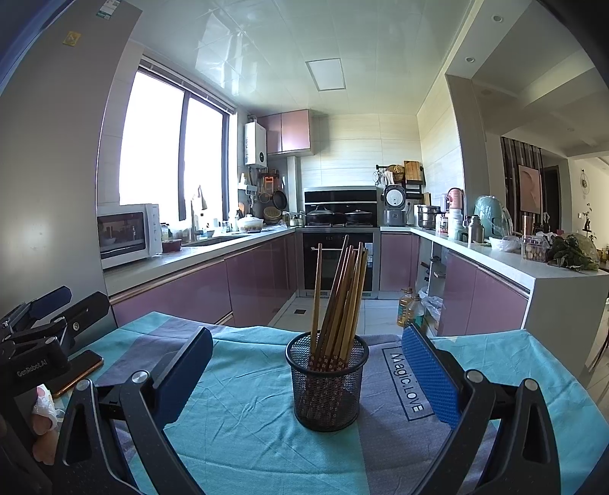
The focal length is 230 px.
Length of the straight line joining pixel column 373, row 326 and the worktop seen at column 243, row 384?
Approx. 1.79 meters
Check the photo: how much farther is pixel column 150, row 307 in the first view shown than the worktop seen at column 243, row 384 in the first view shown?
Approx. 0.39 meters
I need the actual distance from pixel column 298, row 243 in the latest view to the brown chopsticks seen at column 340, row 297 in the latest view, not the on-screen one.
Approx. 2.29 meters
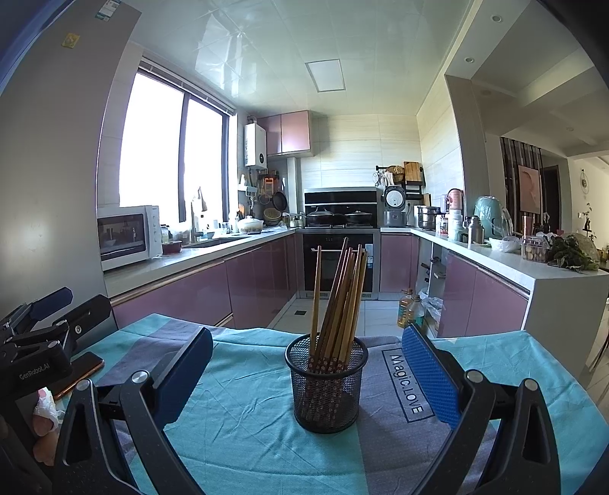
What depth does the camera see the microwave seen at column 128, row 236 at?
Approx. 0.76 meters
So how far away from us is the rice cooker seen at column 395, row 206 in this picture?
Approx. 2.53 meters
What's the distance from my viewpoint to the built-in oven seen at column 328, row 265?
Approx. 2.54 meters
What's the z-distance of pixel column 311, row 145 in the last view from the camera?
Approx. 2.59 meters
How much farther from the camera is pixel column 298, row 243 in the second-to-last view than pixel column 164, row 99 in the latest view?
1.28 meters
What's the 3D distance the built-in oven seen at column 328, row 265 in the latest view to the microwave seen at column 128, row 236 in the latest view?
Approx. 2.03 meters
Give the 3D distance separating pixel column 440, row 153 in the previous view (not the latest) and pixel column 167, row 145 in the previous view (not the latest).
Approx. 2.49 meters
